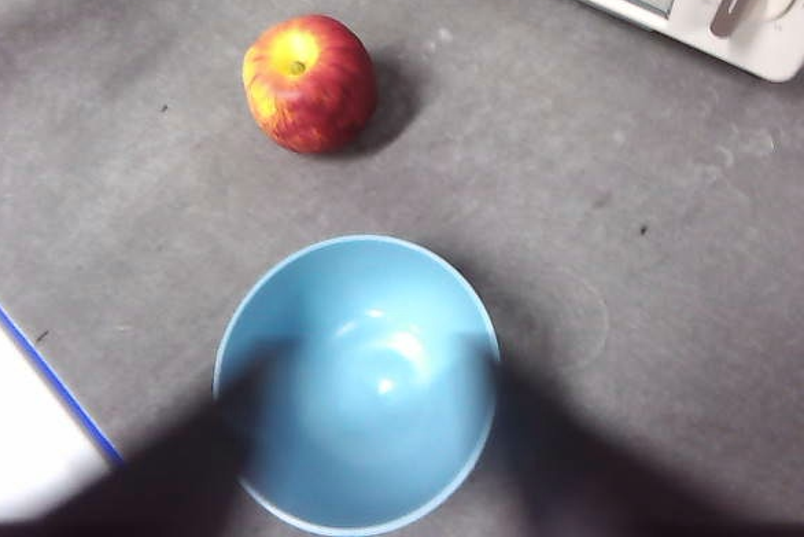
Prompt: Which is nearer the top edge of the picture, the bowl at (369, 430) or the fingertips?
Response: The fingertips.

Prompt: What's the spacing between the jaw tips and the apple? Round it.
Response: Approximately 9 inches.

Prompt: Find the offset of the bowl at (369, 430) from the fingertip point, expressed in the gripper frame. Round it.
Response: 0 inches left, 5 inches down, 5 inches forward.

